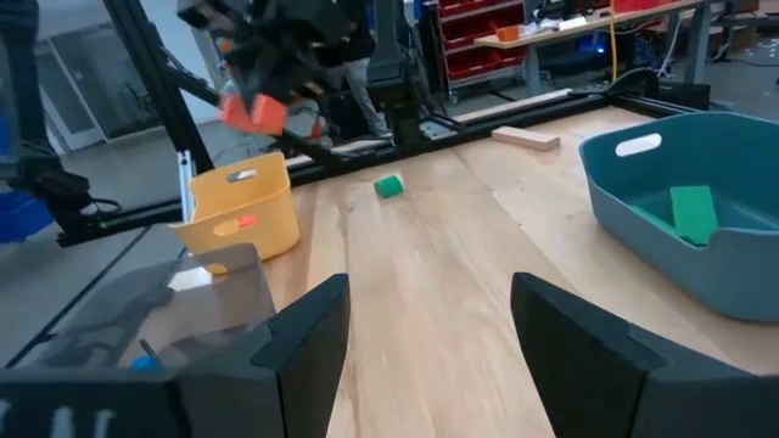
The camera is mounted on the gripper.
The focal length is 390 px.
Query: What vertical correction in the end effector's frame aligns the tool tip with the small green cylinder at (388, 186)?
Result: Down 9.4 centimeters
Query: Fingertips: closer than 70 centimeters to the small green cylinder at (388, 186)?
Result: Yes
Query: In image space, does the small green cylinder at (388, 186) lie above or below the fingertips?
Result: Above
